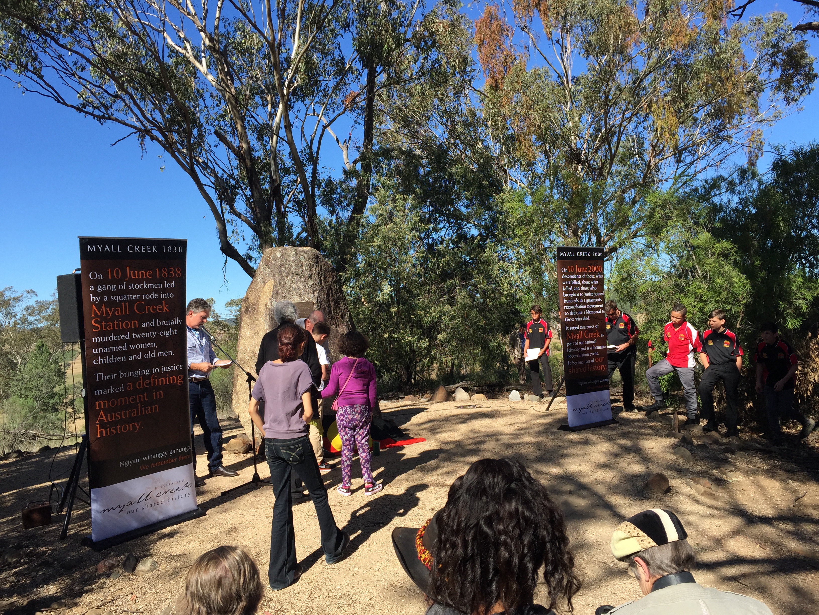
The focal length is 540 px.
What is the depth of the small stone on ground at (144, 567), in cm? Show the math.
Endpoints: (133, 572), (158, 564)
Actual span: about 20.1 cm
Apparent span = sqrt((158 - 133)^2 + (572 - 564)^2) = 26 px
Depth = focal length * actual span / apparent span = 540 * 20.1 / 26 = 417.5 cm
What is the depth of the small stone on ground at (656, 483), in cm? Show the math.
Endpoints: (644, 484), (669, 484)
Actual span: about 25.0 cm
Apparent span = 669 - 644 = 25 px
Depth = focal length * actual span / apparent span = 540 * 25.0 / 25 = 540.0 cm
